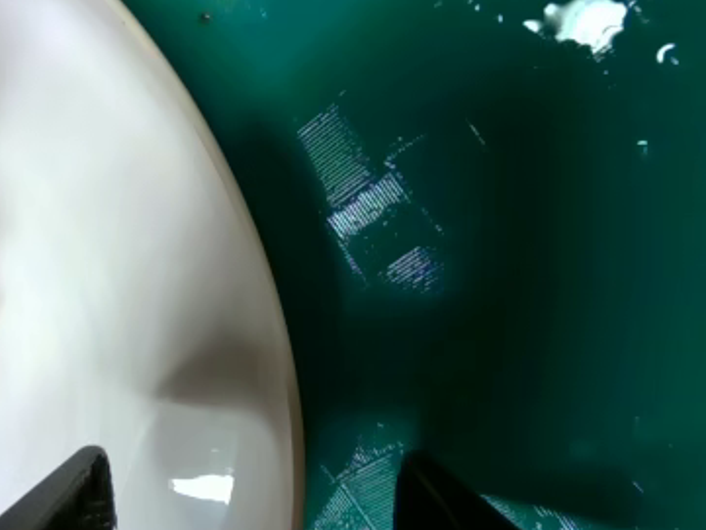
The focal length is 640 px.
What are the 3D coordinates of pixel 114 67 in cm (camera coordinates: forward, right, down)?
(10.0, -4.0, -3.3)

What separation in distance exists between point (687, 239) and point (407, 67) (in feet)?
0.146

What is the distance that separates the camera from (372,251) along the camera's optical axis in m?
0.100

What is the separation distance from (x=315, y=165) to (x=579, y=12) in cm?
4.1

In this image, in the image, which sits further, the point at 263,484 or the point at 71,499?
the point at 263,484

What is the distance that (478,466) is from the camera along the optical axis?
10.4 centimetres

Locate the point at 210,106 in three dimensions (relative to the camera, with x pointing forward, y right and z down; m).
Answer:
(0.099, -0.023, -0.025)

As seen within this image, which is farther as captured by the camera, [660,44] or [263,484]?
[263,484]

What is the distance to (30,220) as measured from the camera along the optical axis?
110 millimetres

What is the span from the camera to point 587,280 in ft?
0.315

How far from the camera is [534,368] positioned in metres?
0.100

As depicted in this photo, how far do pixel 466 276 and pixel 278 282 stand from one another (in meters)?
0.029

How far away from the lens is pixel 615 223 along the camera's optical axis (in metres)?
0.094

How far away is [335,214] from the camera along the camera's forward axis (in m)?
0.100

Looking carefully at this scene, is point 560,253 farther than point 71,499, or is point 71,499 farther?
point 560,253

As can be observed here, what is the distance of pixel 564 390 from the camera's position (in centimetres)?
10.0

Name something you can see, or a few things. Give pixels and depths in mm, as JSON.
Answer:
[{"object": "tray", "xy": [570, 255], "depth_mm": 96}, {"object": "plate", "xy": [22, 157], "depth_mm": 107}]

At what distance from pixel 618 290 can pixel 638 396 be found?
0.016 m
